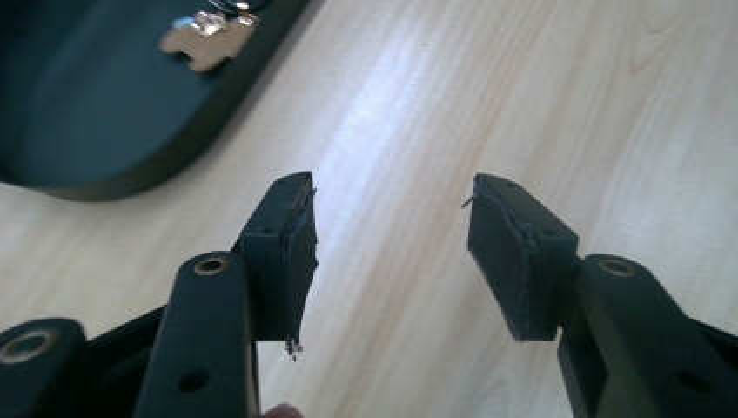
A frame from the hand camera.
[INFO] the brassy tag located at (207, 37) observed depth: 211 mm
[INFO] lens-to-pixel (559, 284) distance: 78 mm
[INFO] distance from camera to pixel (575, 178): 197 mm
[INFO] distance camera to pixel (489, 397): 177 mm
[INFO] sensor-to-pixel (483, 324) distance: 184 mm
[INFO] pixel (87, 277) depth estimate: 192 mm
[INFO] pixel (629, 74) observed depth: 208 mm
